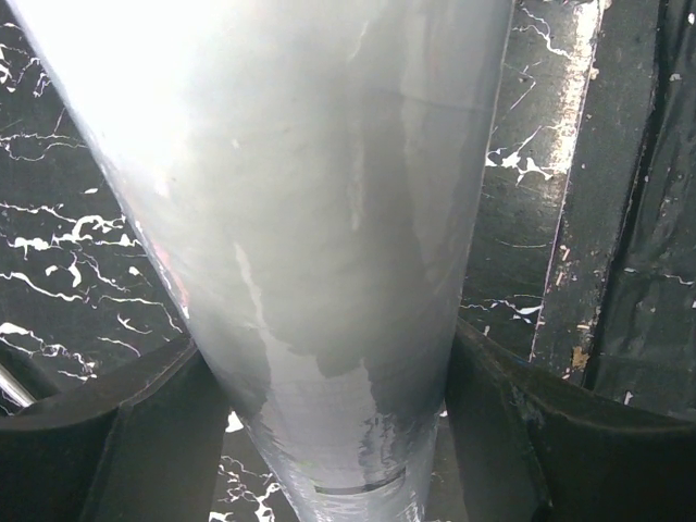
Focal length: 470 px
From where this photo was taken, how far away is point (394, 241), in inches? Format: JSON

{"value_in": 2.6}

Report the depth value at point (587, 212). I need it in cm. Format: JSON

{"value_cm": 25.3}

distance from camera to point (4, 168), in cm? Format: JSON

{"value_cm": 32.2}

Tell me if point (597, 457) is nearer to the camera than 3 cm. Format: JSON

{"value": false}

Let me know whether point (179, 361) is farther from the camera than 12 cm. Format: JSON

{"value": false}

